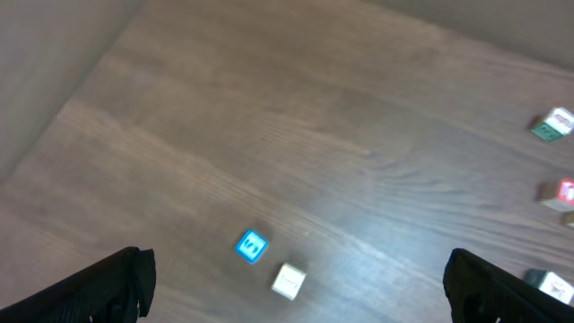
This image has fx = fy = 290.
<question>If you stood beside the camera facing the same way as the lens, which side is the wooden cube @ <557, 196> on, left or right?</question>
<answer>right</answer>
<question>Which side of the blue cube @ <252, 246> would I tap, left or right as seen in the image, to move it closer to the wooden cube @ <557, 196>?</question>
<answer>left</answer>
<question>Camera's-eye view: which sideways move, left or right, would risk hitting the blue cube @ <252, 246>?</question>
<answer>left</answer>
